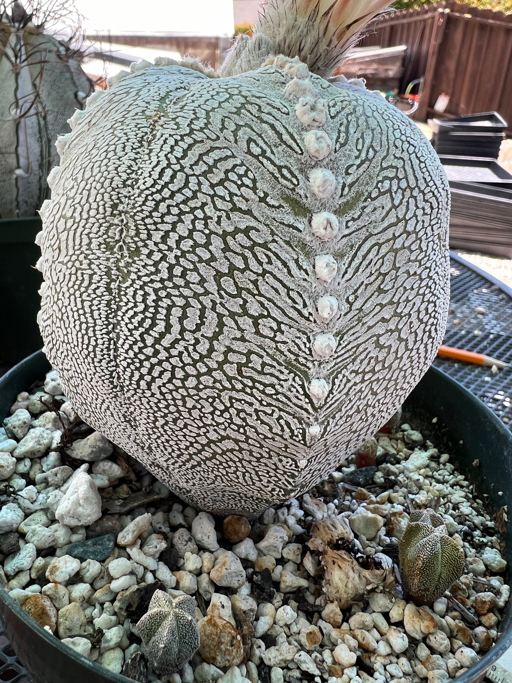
Along the camera's viewing axis, the stacked black nursery tray at (469,134) is 45.7 inches out.
